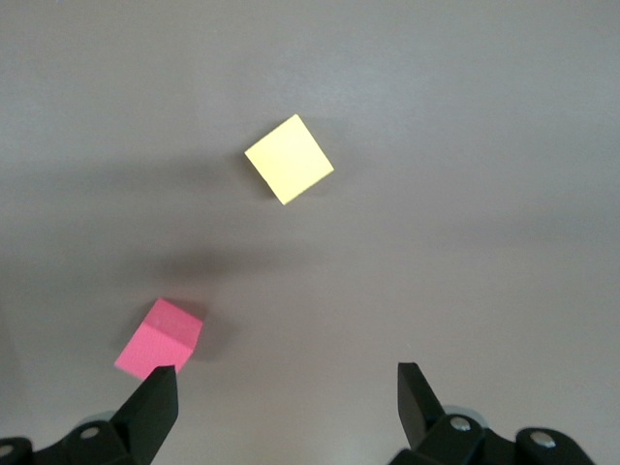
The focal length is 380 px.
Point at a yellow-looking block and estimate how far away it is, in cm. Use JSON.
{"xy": [287, 157], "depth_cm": 35.2}
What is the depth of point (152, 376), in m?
0.137
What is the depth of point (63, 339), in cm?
43.9
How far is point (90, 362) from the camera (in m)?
0.450
